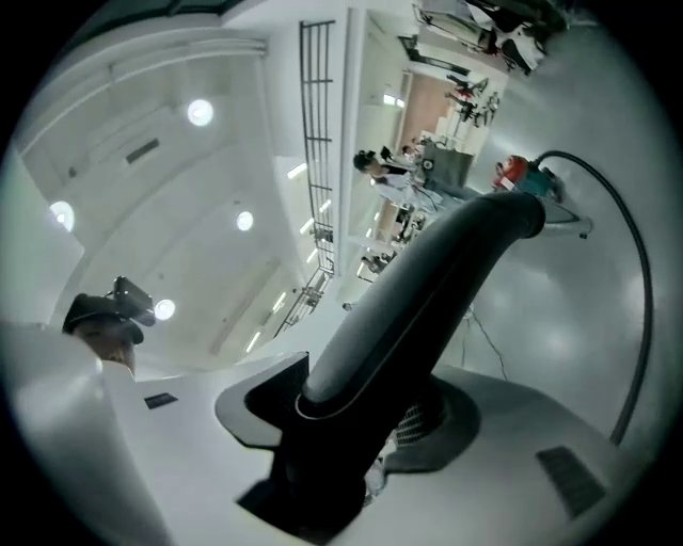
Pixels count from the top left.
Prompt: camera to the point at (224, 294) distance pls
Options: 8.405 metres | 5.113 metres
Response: 5.113 metres

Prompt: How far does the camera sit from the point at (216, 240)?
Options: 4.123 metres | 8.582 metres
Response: 4.123 metres

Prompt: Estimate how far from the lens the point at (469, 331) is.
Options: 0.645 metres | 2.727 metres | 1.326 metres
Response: 1.326 metres

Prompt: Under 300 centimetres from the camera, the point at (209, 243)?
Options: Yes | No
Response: No

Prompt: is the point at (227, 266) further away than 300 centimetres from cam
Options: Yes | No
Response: Yes

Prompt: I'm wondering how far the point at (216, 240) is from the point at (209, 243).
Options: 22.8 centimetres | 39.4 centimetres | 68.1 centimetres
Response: 22.8 centimetres

